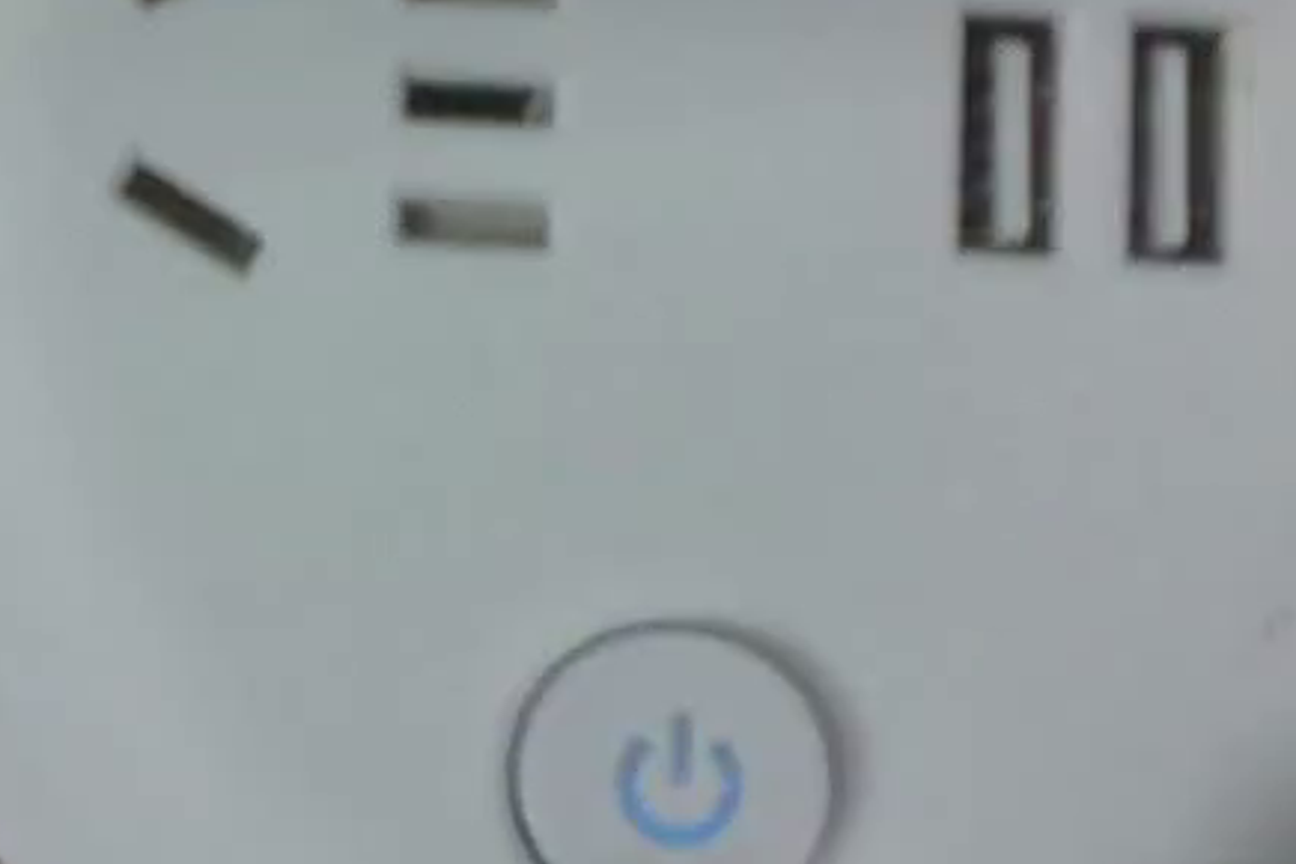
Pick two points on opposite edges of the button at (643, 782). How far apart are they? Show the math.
True size: about 1.5 cm
Edge pixels: (513, 782), (832, 782)
Size in the image = 832 - 513 = 319 px
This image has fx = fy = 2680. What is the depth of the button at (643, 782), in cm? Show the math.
Depth = focal length * true size / size in the image = 2680 * 1.5 / 319 = 12.6 cm
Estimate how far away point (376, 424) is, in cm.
13.3
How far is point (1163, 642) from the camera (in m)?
0.13
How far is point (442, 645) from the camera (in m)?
0.13
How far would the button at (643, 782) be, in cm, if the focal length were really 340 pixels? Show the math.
Depth = focal length * true size / size in the image = 340 * 1.5 / 319 = 1.6 cm
